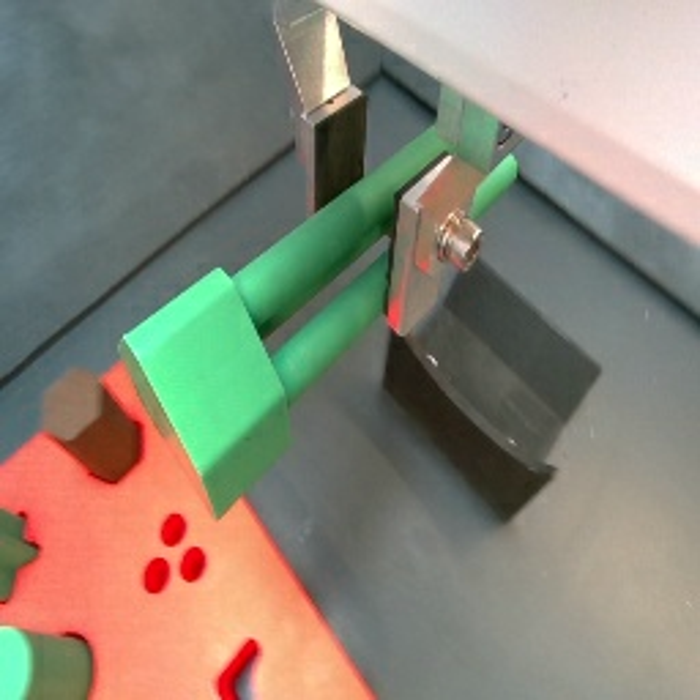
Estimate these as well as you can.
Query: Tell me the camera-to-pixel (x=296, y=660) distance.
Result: about 223 mm
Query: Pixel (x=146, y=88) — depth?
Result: about 364 mm
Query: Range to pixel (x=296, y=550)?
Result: about 293 mm
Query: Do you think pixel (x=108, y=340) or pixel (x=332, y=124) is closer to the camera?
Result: pixel (x=332, y=124)
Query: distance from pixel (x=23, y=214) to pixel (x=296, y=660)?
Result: about 319 mm
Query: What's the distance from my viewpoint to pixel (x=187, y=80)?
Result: about 380 mm
